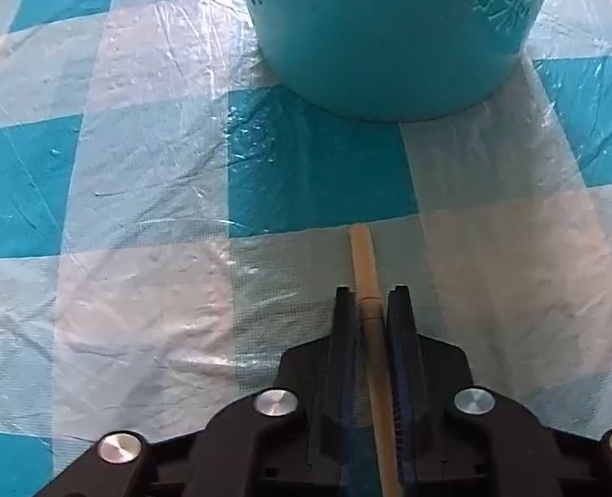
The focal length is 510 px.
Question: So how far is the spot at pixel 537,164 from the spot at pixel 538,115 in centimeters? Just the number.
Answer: 2.0

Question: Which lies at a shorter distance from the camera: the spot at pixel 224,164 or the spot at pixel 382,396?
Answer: spot at pixel 382,396

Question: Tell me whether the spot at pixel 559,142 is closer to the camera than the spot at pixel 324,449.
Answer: no

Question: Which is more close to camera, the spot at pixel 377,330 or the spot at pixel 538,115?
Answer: spot at pixel 377,330

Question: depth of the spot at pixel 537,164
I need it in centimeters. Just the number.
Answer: 14.5

